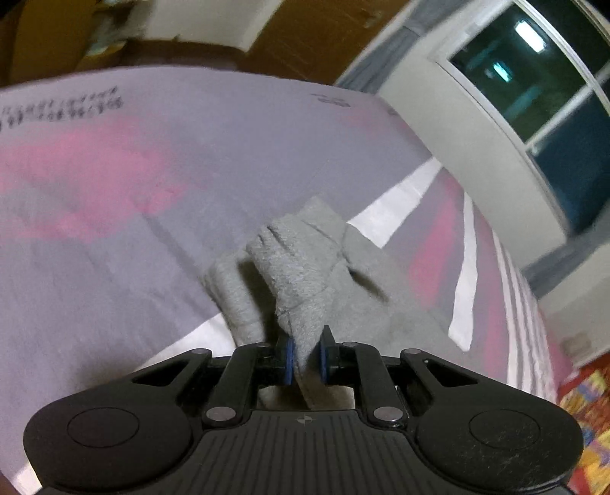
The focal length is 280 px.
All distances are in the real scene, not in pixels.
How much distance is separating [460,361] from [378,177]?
31.3 cm

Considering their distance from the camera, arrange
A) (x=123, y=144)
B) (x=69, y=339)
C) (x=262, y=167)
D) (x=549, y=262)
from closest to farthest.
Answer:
(x=69, y=339), (x=123, y=144), (x=262, y=167), (x=549, y=262)

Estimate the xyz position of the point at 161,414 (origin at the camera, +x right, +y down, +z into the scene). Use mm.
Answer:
(-36, 38, 57)

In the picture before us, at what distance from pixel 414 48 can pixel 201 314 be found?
202.0 cm

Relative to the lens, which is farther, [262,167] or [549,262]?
[549,262]

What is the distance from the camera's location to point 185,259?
178mm

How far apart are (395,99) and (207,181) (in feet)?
6.033

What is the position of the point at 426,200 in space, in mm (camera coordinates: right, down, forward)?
(258, -135, 559)

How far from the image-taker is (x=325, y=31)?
152.7 cm

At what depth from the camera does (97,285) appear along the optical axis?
130 millimetres

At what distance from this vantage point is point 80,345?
0.109 metres

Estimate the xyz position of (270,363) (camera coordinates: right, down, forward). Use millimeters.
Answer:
(-12, 34, 90)

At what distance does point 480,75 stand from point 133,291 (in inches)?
83.18

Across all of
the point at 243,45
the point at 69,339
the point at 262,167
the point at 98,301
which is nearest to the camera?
the point at 69,339

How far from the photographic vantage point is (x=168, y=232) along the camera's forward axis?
0.585ft

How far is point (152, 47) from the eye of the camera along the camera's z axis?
119.1 centimetres

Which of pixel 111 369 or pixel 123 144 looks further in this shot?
pixel 123 144

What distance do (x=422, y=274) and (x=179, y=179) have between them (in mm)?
313

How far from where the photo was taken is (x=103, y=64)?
32.62 inches

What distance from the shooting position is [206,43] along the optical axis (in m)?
1.538

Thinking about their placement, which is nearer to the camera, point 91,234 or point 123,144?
point 91,234

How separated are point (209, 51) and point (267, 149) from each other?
2087 millimetres

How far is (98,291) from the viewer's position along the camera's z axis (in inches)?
5.10
